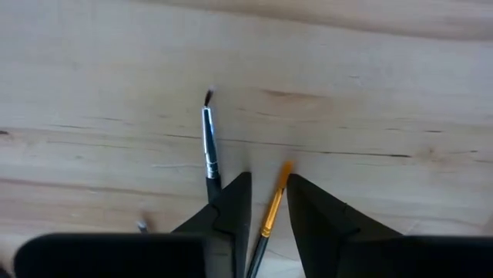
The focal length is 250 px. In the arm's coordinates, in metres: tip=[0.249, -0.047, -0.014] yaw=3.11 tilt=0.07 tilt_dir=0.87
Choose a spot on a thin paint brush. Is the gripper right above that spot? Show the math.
Thin paint brush: pixel (271, 208)
Spot straight below the gripper: (270, 181)
Error right in the picture: about 0.001 m
Error up in the picture: about -0.015 m
Picture right, in the arm's axes = (cos(yaw), sin(yaw)) = (cos(3.11), sin(3.11)) = (-1.000, 0.032)
Picture up, in the arm's axes = (-sin(yaw), cos(yaw)) = (-0.032, -1.000)
Move = error right * picture right + error up * picture up = 0.001 * (-1.000, 0.032) + (-0.015) * (-0.032, -1.000) = (-0.001, 0.015) m
Target = tip + move = (0.249, -0.047) + (-0.001, 0.015) = (0.248, -0.032) m
Length of the move = sqrt((-0.001)^2 + 0.015^2) = 0.015 m
Lined up (within 0.02 m)? 0.015 < 0.02, so yes
